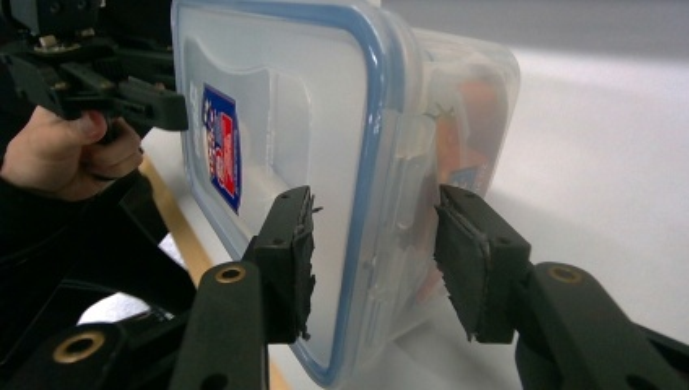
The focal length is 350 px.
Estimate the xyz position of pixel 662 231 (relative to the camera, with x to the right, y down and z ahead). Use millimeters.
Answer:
(121, 14, 133)

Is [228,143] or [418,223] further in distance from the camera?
[228,143]

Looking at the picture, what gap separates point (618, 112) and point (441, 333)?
13.0 centimetres

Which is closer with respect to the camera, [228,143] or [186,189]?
[228,143]

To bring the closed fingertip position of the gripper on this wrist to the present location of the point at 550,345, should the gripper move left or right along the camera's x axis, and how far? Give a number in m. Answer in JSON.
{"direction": "right", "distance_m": 0.024}

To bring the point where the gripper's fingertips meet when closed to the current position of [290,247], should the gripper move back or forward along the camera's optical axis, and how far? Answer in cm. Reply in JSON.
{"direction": "back", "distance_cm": 4.0}

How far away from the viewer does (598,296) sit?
6.0 centimetres

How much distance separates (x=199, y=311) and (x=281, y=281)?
0.019 metres

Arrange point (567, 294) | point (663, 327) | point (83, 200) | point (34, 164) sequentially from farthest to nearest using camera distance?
1. point (83, 200)
2. point (34, 164)
3. point (663, 327)
4. point (567, 294)

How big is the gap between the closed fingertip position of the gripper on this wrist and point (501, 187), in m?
0.095

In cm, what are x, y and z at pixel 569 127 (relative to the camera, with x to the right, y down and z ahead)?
(11.0, -3.3, 17.1)

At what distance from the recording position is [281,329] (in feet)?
0.248

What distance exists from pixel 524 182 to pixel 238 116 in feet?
0.485

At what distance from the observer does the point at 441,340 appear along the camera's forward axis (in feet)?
0.518

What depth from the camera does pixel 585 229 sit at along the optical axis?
0.482ft

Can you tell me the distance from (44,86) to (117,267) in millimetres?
300

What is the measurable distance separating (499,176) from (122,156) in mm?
286

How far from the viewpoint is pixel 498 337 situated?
0.245ft

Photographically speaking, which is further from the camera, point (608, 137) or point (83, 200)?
point (83, 200)

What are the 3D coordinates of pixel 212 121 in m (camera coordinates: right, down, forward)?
(-0.080, -0.044, 0.213)

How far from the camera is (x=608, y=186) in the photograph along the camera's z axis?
0.150 m

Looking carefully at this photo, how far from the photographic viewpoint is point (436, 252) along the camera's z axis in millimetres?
99

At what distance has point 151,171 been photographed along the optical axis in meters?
0.408

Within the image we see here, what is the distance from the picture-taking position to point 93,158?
0.925 ft

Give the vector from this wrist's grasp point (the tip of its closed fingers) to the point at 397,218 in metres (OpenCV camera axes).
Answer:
(0.005, 0.000, -0.021)

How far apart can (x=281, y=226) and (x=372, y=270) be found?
28 mm

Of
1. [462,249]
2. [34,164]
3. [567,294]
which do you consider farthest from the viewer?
[34,164]
